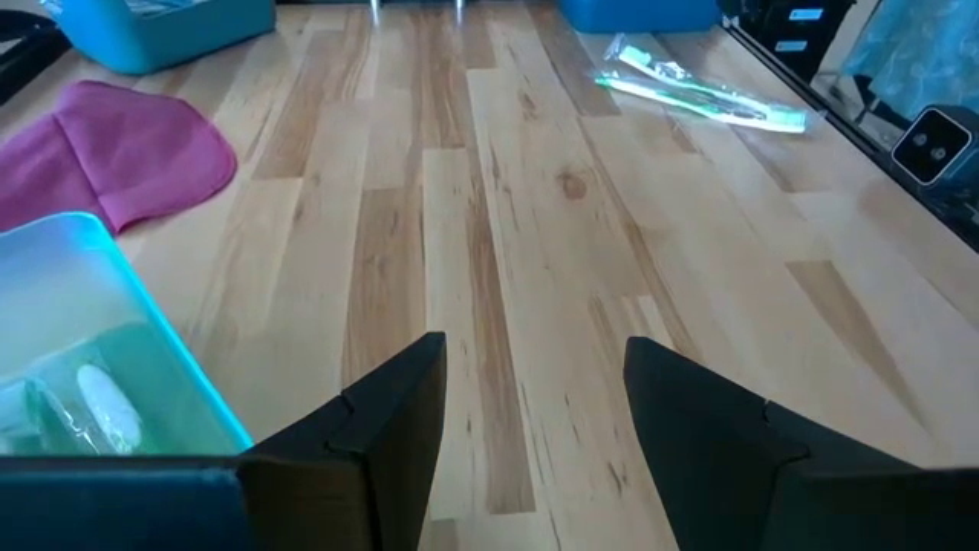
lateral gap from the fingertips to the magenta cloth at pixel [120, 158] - 29 cm left
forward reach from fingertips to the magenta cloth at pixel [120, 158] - 27 cm
